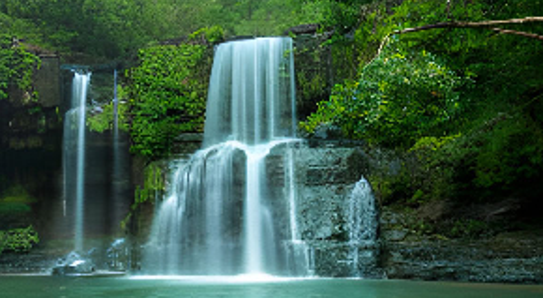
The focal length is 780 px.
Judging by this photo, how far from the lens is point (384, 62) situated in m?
9.60

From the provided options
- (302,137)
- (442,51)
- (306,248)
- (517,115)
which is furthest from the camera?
(302,137)

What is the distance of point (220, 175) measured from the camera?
67.0 ft

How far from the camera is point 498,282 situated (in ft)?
49.9

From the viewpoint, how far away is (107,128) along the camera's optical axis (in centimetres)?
2334

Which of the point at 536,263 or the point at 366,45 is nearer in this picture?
the point at 536,263

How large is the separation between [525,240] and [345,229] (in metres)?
4.34

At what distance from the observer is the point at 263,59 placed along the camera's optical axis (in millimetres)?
23123

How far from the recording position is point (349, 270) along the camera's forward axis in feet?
56.6

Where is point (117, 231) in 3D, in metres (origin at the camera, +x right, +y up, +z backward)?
(-4.51, -2.41, -22.70)

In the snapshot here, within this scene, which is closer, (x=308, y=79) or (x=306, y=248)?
(x=306, y=248)

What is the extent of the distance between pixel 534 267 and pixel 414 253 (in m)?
2.47

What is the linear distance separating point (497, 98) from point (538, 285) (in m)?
4.41

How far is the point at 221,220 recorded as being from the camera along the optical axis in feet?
66.4

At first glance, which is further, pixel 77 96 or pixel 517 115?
pixel 77 96

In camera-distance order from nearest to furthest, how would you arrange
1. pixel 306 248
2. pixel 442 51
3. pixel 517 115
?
pixel 442 51
pixel 517 115
pixel 306 248

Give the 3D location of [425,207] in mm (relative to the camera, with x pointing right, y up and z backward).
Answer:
(3449, -1303, -17446)

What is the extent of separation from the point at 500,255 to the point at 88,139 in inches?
511

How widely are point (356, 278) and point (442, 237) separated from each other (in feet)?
6.75

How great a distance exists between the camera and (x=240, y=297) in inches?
565

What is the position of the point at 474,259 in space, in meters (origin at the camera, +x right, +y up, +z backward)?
(4.06, -2.21, -15.56)

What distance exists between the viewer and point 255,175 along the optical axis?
19889 millimetres

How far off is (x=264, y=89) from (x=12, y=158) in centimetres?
786
